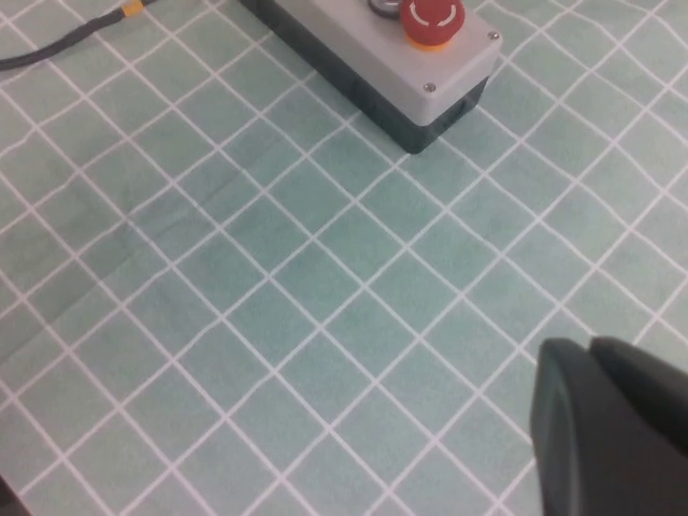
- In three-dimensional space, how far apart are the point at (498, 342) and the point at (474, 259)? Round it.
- 6 cm
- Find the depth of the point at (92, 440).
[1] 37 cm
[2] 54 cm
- 1
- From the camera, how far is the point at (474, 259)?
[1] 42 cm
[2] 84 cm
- 1
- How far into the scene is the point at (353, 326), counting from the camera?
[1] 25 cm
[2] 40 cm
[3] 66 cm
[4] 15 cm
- 2
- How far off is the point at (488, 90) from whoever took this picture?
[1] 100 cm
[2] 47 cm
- 2
